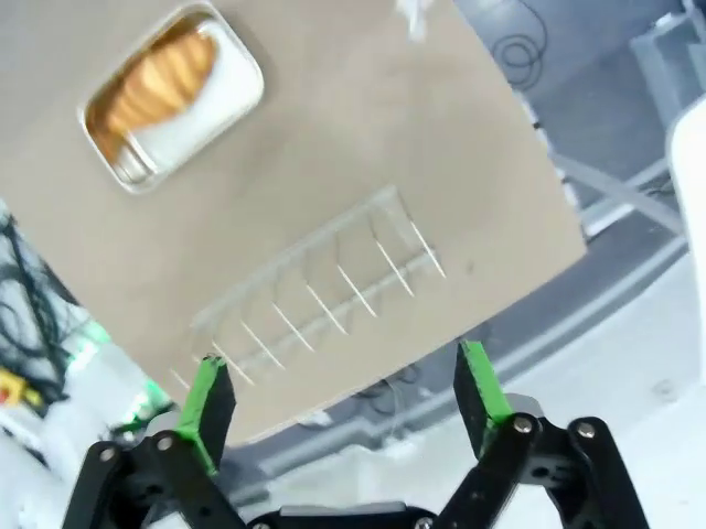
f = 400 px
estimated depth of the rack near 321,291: 47 centimeters.
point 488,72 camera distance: 36 centimeters.
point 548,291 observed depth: 149 centimeters.
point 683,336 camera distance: 112 centimeters.
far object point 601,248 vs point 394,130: Point 601,248.
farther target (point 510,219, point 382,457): Point 382,457.
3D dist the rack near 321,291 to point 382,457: 145 centimeters.
